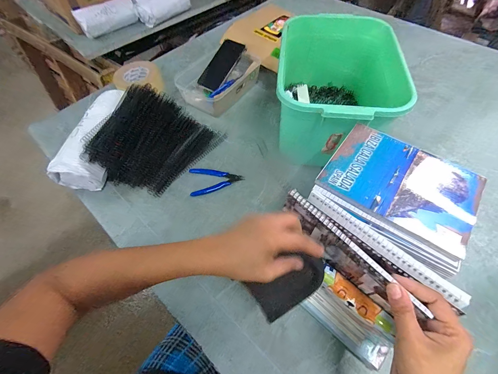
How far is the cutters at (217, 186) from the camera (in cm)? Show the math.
Edges: (190, 195), (243, 178)
Actual span ≈ 12.9 cm
Span in the image = √((243 − 190)² + (195 − 178)²) = 56 px
Focal length ≈ 240 px
Depth = focal length × actual span / span in the image = 240 × 12.9 / 56 = 55.3 cm
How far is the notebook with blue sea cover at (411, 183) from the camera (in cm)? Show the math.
Edges: (336, 150), (476, 221)
Actual span ≈ 22.8 cm
Span in the image = √((476 − 336)² + (221 − 150)²) = 157 px
Depth = focal length × actual span / span in the image = 240 × 22.8 / 157 = 34.9 cm
